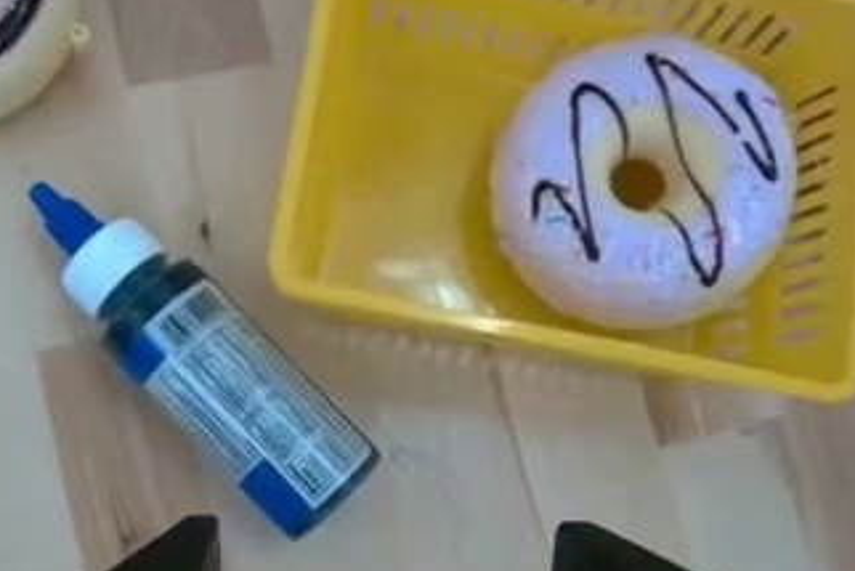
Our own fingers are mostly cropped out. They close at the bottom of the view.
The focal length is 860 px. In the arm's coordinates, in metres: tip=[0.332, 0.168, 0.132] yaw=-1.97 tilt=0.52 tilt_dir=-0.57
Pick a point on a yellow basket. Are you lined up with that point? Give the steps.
Yellow basket: pixel (394, 179)
Spot straight below the gripper: (297, 545)
Gap right in the image ≈ 0.030 m
Gap up in the image ≈ 0.112 m
Image right, in the arm's axes = (cos(yaw), sin(yaw)) = (cos(-1.97), sin(-1.97)) = (-0.389, -0.921)
Image up, in the arm's axes = (-sin(yaw), cos(yaw)) = (0.921, -0.389)
Move = gap right × image right + gap up × image up = 0.030 × (-0.389, -0.921) + 0.112 × (0.921, -0.389) = (0.091, -0.071) m
New position = tip + move = (0.332, 0.168) + (0.091, -0.071) = (0.423, 0.097) m
Length of the move = √(0.091² + (-0.071)²) = 0.115 m
Lined up (within 0.02 m)? 0.115 ≥ 0.02, so no
